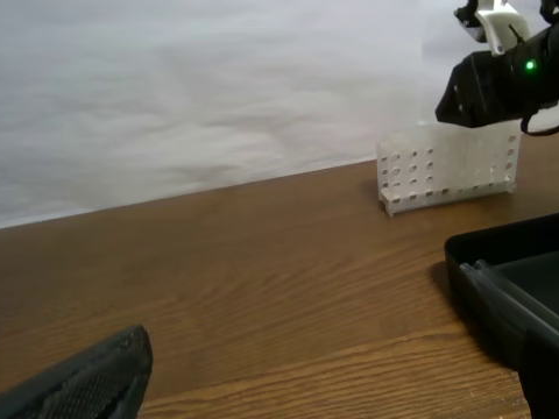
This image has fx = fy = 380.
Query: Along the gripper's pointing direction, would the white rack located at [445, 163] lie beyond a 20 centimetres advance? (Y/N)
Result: Y
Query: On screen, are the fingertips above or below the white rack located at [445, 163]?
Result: Below
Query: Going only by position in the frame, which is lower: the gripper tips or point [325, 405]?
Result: Point [325, 405]
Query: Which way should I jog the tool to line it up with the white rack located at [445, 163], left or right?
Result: Right
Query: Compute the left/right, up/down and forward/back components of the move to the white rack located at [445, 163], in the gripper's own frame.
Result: 11.7 centimetres right, 8.5 centimetres down, 38.7 centimetres forward
